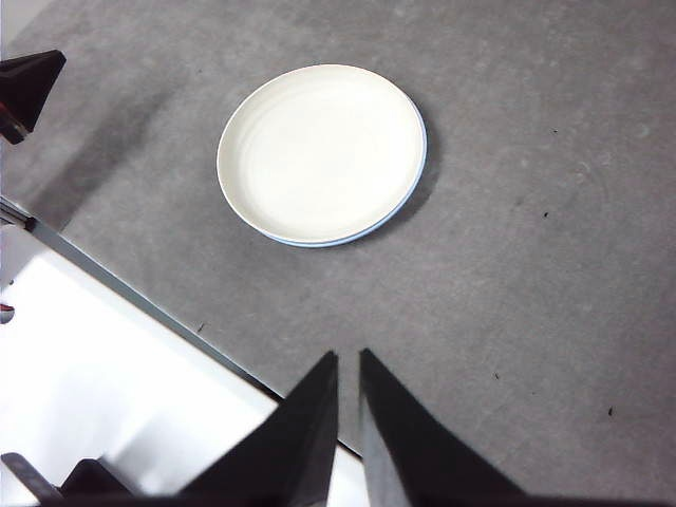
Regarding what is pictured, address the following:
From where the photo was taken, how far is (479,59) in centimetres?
49.7

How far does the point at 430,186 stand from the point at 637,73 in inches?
8.75

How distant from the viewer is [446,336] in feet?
1.30

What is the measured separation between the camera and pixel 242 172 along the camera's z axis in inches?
19.37

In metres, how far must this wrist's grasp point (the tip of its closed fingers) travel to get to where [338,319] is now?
0.30

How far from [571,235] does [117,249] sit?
445 millimetres

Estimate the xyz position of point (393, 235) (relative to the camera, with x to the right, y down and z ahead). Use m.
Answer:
(0.044, -0.016, 0.441)

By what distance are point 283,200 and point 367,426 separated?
38.4 cm

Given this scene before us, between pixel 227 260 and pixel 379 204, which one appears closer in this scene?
pixel 379 204

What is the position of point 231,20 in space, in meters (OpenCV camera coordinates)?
(-0.145, -0.293, 0.605)

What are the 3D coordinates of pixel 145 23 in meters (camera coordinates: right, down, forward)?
(-0.269, -0.306, 0.641)

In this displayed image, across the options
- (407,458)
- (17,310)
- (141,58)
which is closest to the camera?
(407,458)

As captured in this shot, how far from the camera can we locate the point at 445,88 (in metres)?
0.49

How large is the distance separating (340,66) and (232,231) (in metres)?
0.21

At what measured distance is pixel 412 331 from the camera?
40.4 cm

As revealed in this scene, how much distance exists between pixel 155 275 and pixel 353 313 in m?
0.21

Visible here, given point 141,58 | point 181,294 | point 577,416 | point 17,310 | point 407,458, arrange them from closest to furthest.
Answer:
point 407,458
point 577,416
point 181,294
point 17,310
point 141,58

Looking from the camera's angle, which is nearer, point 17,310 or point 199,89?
point 17,310

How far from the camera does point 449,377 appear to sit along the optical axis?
0.38 m

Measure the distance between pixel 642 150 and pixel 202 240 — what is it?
0.42 metres

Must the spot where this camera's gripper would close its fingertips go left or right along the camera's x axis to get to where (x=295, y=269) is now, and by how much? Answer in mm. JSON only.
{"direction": "left", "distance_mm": 50}

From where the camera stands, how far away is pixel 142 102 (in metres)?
0.58

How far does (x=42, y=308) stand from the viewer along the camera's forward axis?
49.6cm

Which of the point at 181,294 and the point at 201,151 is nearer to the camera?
the point at 181,294

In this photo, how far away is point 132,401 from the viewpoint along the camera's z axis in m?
0.43

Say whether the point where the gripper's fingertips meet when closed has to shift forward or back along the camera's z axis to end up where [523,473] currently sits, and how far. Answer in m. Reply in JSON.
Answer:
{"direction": "forward", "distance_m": 0.224}

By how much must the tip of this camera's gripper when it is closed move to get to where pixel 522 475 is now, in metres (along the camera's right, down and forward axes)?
(0.126, 0.133, 0.223)
